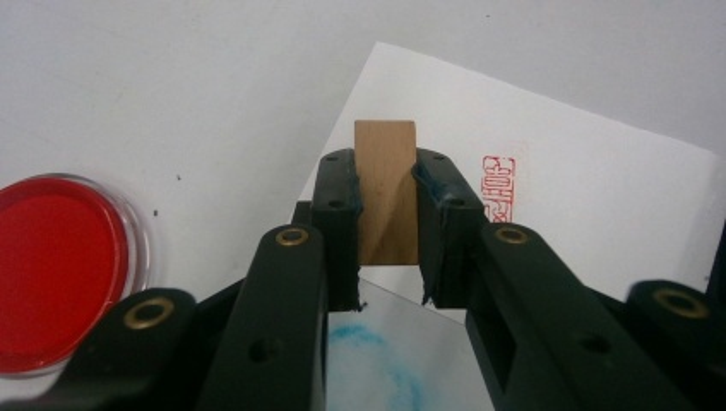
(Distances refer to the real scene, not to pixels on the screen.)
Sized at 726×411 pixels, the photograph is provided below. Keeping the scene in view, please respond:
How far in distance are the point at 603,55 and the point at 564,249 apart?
88mm

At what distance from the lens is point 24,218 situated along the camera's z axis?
15.1 centimetres

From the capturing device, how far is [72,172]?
0.17 m

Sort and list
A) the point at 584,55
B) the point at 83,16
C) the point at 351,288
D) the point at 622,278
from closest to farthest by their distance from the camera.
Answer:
the point at 351,288
the point at 622,278
the point at 584,55
the point at 83,16

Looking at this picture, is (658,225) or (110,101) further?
(110,101)

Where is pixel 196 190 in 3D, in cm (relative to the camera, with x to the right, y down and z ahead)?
(-7.3, -0.7, 16.2)

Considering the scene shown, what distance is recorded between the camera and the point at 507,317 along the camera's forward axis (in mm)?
65

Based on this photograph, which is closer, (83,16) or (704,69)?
(704,69)

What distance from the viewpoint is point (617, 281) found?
0.14 metres

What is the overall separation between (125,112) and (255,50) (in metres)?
0.07

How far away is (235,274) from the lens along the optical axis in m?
0.15

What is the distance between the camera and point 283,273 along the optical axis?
0.07 metres

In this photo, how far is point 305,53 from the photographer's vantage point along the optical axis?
0.17 meters

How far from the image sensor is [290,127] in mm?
165

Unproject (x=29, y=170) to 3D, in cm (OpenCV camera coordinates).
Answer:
(-15.4, -1.6, 17.0)

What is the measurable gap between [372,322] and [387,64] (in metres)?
0.11

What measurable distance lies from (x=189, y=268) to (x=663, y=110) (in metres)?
0.21

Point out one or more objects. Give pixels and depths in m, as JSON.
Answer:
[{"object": "small wooden stamp block", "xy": [386, 194], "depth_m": 0.102}, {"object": "white paper sheet", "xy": [591, 206], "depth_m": 0.149}]
